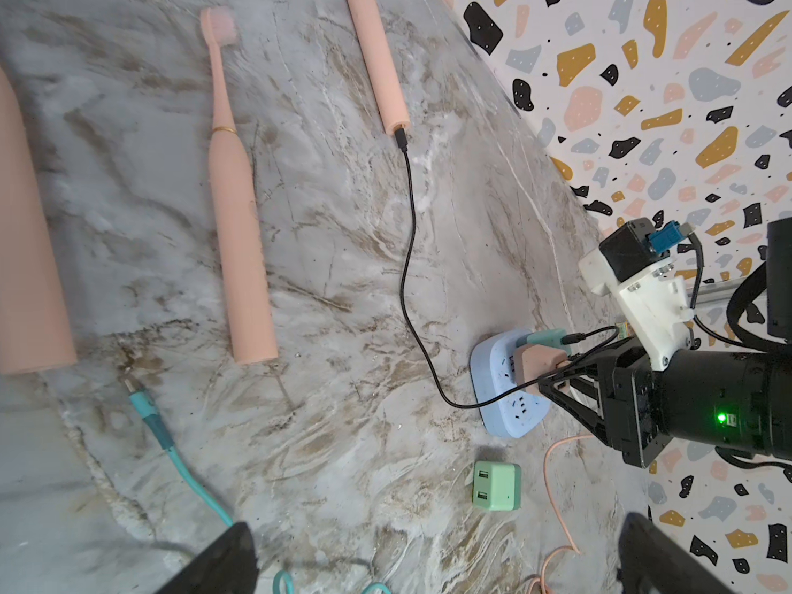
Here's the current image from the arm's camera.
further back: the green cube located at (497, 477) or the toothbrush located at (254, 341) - the green cube
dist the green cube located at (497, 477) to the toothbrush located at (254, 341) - 0.242 m
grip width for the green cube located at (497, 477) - 0.047 m
